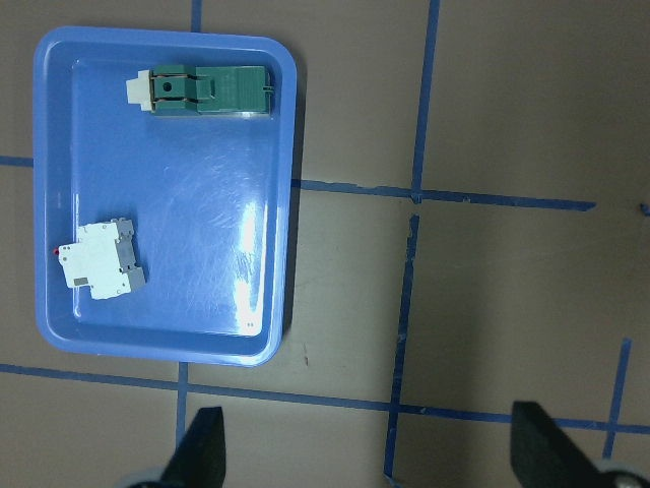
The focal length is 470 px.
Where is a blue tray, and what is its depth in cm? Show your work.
Pixel: (201, 183)
Opposite edges: (149, 357), (167, 32)
Size in pixels = sqrt((167 - 149)^2 + (357 - 32)^2) = 325 px
Real size ≈ 33.4 cm
Depth = focal length * real size / size in pixels = 470 * 33.4 / 325 = 48.3 cm
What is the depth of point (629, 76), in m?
0.47
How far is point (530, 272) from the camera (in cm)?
49.9
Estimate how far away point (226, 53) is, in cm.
46.1
